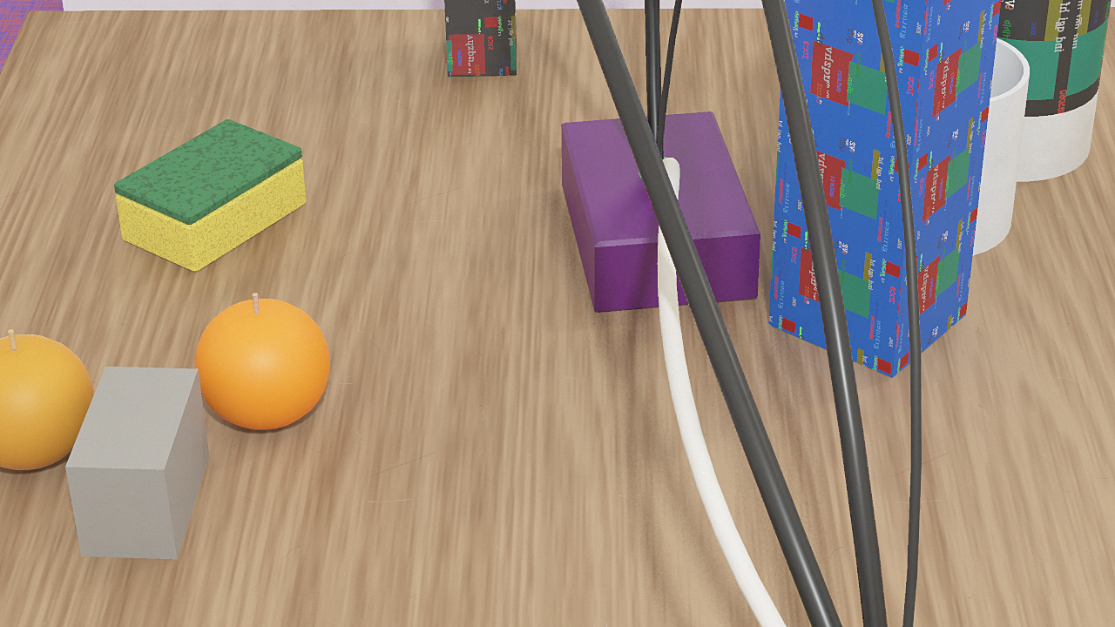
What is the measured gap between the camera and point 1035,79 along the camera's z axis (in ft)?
3.789

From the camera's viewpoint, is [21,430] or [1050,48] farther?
[1050,48]

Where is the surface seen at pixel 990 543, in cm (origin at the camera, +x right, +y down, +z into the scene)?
(18.5, 9.9, 94.4)

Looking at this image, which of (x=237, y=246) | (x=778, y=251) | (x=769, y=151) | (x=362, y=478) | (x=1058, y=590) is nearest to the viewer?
(x=1058, y=590)

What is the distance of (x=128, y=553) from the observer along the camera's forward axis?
94.2cm

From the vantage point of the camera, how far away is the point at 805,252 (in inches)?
41.03

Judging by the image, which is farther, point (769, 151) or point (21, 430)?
point (769, 151)

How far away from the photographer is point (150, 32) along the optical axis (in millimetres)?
1348

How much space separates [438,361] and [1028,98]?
0.349m

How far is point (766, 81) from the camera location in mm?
1287

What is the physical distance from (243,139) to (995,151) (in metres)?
0.390

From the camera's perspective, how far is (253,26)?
1353 mm

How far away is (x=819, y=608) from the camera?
719 mm

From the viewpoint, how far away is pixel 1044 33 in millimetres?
1140

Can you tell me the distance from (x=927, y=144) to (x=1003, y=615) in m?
0.214

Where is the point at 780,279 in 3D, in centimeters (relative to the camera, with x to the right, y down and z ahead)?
(10.7, -1.6, 106.1)

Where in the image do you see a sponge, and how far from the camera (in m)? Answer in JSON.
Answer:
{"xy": [210, 194], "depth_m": 1.122}

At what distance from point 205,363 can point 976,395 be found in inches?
14.04
